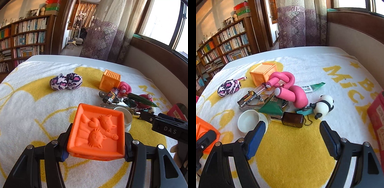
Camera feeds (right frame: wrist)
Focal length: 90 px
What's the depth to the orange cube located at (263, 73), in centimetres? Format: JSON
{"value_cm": 19.1}
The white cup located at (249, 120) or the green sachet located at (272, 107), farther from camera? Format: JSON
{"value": "white cup"}
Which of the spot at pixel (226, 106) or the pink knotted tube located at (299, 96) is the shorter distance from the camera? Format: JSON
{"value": "pink knotted tube located at (299, 96)"}
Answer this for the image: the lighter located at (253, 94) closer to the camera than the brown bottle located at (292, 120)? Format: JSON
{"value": false}
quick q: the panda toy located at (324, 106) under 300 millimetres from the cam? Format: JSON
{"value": true}
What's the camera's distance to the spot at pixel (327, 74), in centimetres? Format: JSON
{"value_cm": 24.3}
